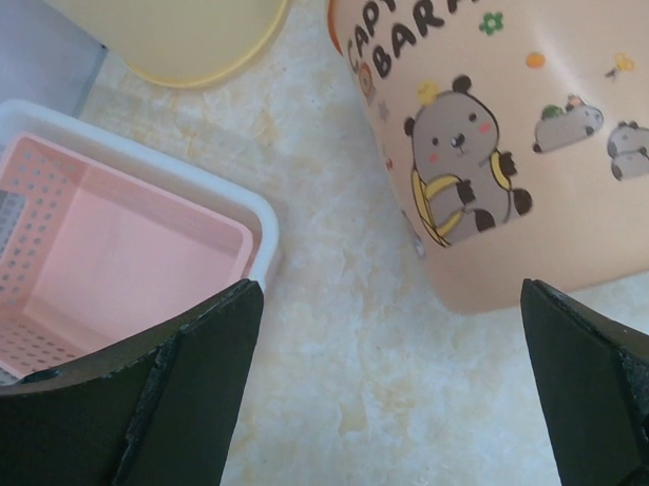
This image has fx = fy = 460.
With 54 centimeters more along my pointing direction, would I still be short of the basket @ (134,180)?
No
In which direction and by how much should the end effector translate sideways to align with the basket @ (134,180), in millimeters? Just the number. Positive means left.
235
